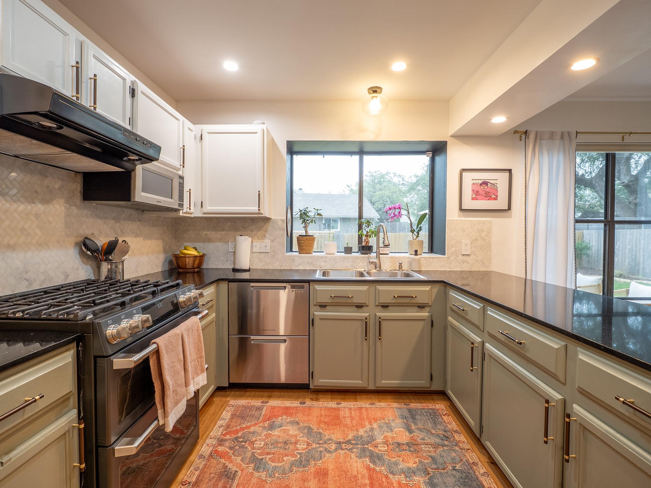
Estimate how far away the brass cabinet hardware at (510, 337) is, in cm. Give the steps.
Edge pixels: (497, 330), (523, 344)
Physical size ≈ 13.4 cm
Size in pixels = √((523 - 497)² + (344 - 330)²) = 30 px
Focal length ≈ 300 px
Distance = focal length × physical size / size in pixels = 300 × 13.4 / 30 = 134.0 cm
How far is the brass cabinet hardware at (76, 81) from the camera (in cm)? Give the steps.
Edge pixels: (75, 61), (76, 100)
Physical size ≈ 16.4 cm
Size in pixels = √((76 - 75)² + (100 - 61)²) = 39 px
Distance = focal length × physical size / size in pixels = 300 × 16.4 / 39 = 126.2 cm
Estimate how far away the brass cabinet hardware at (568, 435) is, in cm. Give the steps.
Edge pixels: (570, 414), (568, 462)
Physical size ≈ 16.8 cm
Size in pixels = √((570 - 568)² + (462 - 414)²) = 48 px
Distance = focal length × physical size / size in pixels = 300 × 16.8 / 48 = 105.0 cm
